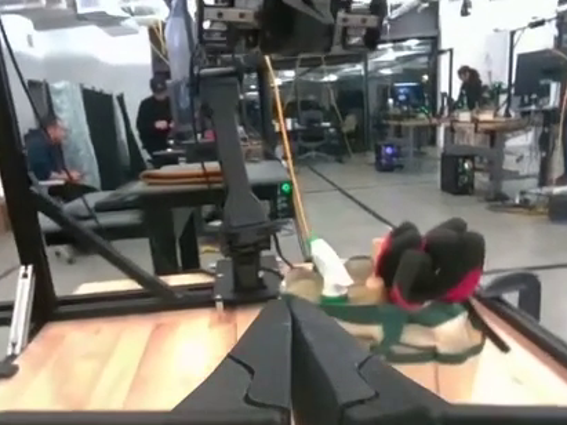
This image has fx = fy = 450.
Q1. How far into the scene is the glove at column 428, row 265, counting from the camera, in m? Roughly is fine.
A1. 0.38 metres

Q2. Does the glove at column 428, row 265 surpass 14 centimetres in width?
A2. no

